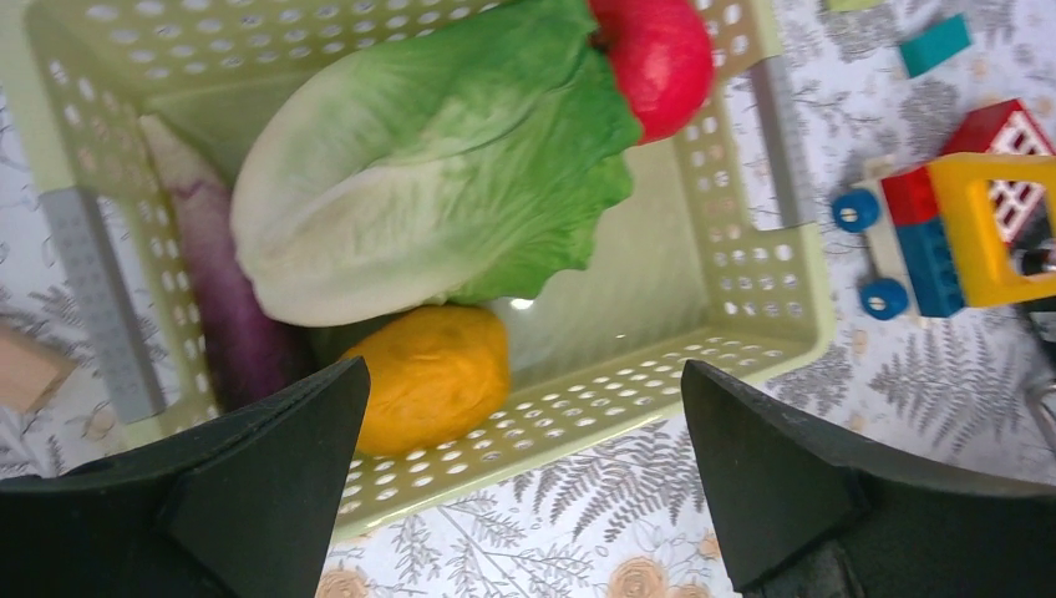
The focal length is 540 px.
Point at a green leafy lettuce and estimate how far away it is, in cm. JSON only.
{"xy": [433, 175], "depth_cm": 19.2}
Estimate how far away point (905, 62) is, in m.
0.37
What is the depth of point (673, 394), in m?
0.25
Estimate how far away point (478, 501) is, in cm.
29.7
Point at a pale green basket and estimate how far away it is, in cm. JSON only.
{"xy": [701, 287], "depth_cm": 33.0}
